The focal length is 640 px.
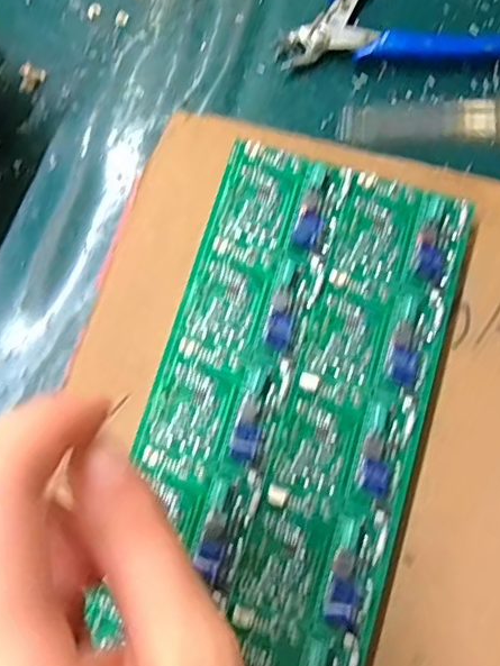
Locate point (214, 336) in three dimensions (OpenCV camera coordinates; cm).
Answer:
(-1.5, 0.1, 25.9)

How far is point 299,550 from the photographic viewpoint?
24.0 cm

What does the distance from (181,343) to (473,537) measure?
140mm

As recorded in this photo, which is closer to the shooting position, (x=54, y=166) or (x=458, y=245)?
(x=458, y=245)

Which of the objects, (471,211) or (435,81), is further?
(435,81)

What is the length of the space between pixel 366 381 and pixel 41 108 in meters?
0.21

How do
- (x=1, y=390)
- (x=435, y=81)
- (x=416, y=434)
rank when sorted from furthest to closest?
(x=435, y=81)
(x=1, y=390)
(x=416, y=434)

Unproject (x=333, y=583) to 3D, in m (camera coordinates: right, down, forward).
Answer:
(0.031, 0.092, 0.235)

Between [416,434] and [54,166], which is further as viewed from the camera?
[54,166]

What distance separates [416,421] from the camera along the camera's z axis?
24.8 centimetres

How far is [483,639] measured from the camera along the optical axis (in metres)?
0.24

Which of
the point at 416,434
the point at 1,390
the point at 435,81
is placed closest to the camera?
the point at 416,434

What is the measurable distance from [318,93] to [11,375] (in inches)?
7.89

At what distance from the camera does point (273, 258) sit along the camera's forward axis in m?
0.27

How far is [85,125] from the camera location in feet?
1.04

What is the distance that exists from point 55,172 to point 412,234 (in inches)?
6.81

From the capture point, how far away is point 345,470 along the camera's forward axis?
0.808 feet

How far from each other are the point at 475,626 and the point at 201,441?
0.13 metres

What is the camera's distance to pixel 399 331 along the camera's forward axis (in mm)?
254

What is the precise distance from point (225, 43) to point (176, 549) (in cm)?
26.8

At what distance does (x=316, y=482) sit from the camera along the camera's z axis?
0.24 m

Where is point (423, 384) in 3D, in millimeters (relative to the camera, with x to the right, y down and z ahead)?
(69, 21, 251)

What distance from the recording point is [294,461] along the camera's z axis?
0.25 m
